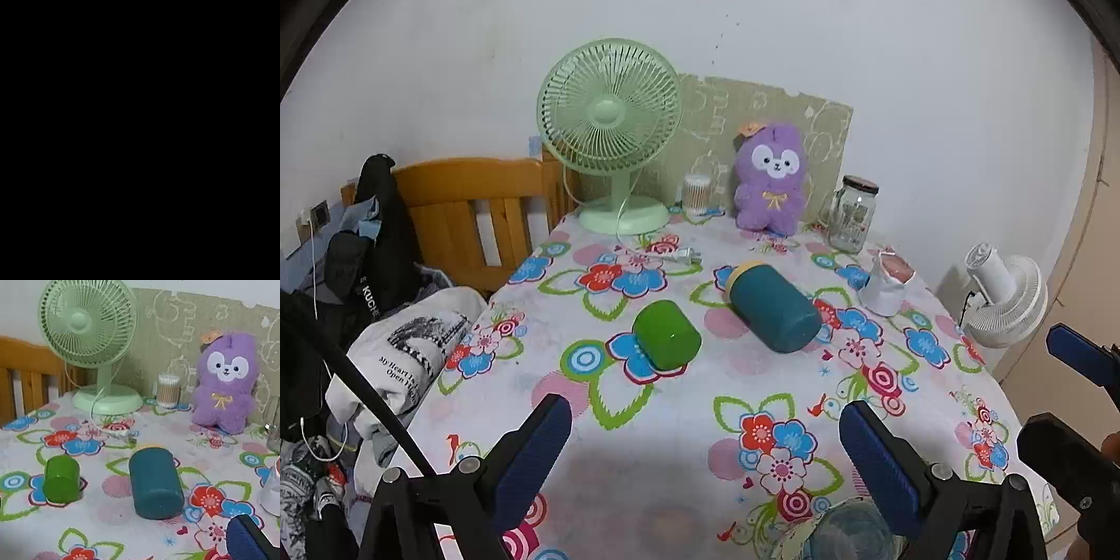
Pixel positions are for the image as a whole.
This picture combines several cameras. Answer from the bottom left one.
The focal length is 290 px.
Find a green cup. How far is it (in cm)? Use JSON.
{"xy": [60, 479], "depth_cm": 36.7}
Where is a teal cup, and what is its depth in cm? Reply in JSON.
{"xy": [154, 486], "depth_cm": 34.9}
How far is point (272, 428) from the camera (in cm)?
52.5
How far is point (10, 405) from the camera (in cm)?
101.1
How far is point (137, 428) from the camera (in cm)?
60.2
